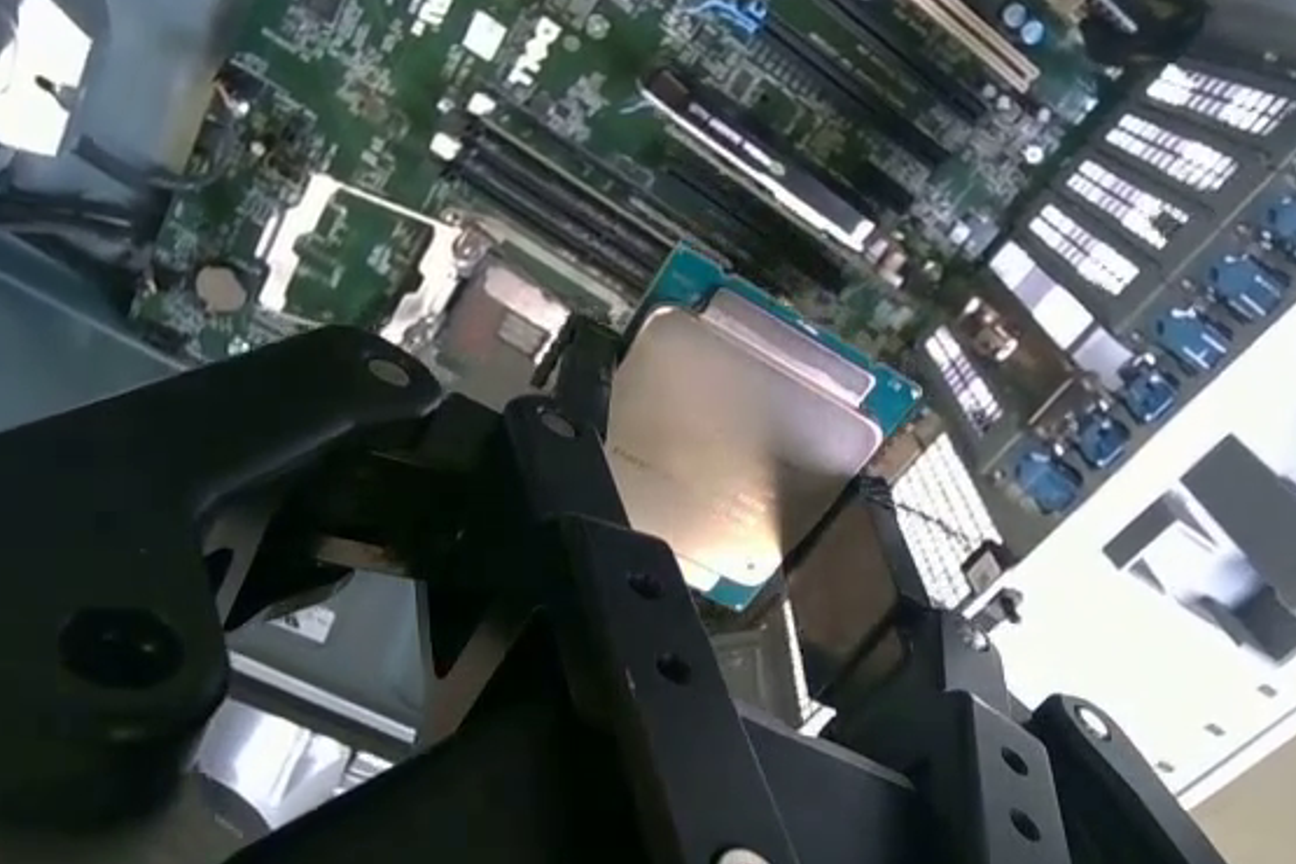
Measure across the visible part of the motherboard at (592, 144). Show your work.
True span ≈ 33.8 cm
Endpoints: (201, 144), (1065, 144)
Span in pixels = 1065 − 201 = 864 px
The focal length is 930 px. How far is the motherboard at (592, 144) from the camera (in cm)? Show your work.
Distance = focal length × true span ÷ span in pixels = 930 × 33.8 ÷ 864 = 36.4 cm
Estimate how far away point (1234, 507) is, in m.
0.388
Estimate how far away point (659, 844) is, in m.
0.062
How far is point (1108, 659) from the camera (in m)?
0.537
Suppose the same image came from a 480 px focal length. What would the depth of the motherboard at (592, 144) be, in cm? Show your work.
Distance = focal length × true span ÷ span in pixels = 480 × 33.8 ÷ 864 = 18.8 cm
